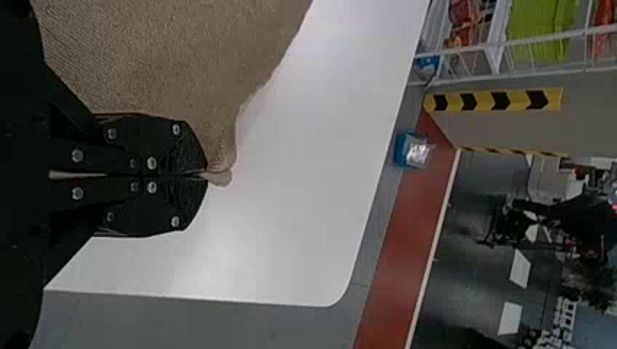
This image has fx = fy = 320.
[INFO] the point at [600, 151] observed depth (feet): 6.9
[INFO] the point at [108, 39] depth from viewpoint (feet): 0.7
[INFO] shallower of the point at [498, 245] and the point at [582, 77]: point at [582, 77]
